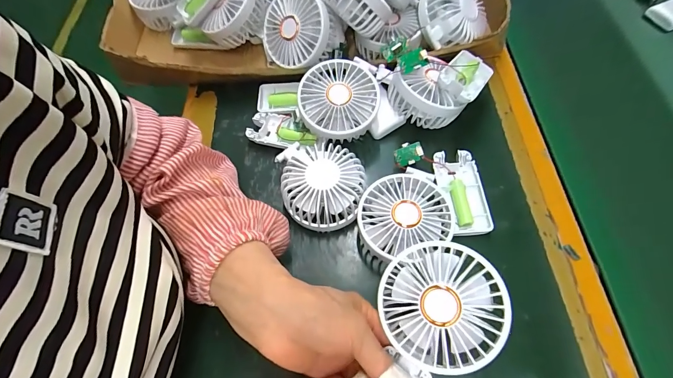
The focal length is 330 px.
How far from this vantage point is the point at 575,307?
0.298 meters

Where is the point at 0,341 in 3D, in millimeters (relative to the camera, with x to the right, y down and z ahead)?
(-151, 68, 150)

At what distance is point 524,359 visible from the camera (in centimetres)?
28.3

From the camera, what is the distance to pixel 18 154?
158 mm

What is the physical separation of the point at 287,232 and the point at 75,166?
0.533 ft

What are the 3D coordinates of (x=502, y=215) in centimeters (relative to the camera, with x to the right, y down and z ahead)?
(17.2, 2.7, 34.7)

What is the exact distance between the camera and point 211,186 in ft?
0.917

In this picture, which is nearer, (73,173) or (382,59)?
(73,173)

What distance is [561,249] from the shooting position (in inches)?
12.71

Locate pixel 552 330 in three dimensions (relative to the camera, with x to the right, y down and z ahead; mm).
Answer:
(187, 122, 289)

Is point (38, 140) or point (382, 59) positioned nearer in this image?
point (38, 140)

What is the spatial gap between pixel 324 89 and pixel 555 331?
310mm

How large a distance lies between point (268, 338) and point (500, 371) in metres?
0.200

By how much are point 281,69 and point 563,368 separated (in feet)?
1.336

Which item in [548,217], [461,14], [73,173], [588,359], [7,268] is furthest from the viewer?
[461,14]

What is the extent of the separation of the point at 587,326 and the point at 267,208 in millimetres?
297

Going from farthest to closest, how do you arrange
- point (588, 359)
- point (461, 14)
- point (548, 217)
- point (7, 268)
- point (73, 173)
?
1. point (461, 14)
2. point (548, 217)
3. point (588, 359)
4. point (73, 173)
5. point (7, 268)

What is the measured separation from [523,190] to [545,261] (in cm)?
7.6

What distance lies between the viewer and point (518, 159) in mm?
372

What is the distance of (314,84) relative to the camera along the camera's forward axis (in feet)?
1.170

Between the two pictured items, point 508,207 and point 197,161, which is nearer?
point 197,161

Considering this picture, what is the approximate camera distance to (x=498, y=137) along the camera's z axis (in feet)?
1.258

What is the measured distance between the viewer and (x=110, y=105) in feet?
0.794
